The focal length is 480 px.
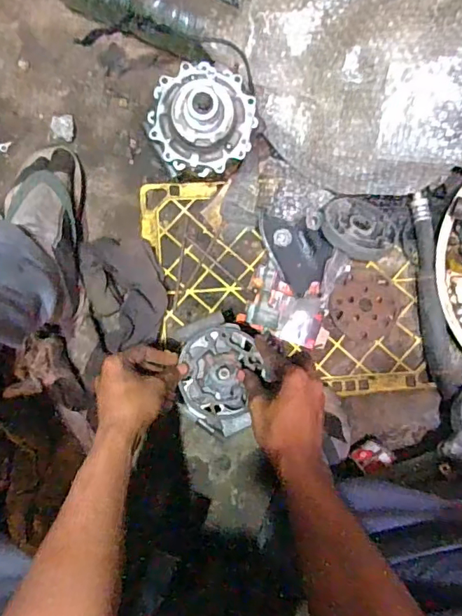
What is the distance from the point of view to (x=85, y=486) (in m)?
0.412

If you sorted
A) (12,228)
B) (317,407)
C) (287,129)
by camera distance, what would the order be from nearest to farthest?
(317,407) < (12,228) < (287,129)

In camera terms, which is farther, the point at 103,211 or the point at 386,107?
the point at 103,211

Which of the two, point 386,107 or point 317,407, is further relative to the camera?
point 386,107

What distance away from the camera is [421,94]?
1.817 ft

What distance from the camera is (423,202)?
0.702m

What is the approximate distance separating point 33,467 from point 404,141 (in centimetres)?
62.3

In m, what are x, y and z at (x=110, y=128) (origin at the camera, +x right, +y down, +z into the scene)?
(-0.178, -0.265, 0.715)

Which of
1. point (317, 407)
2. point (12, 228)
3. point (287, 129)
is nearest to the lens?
point (317, 407)

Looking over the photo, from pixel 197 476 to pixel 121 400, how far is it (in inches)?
10.02

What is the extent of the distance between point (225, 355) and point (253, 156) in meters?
0.305

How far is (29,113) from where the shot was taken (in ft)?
2.320

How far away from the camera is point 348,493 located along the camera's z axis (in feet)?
1.901

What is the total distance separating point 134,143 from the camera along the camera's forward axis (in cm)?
71.3

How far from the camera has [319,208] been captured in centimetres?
69.6

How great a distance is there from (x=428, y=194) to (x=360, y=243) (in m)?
0.147

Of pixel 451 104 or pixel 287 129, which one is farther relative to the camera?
pixel 287 129

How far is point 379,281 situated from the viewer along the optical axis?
719mm

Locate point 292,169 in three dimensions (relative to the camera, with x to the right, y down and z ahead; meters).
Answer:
(0.089, -0.200, 0.699)

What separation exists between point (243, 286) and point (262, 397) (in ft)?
0.793

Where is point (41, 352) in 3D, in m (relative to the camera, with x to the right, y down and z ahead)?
(-0.241, 0.057, 0.618)

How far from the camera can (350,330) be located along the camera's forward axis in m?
0.709

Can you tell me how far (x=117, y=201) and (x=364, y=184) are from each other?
353 mm
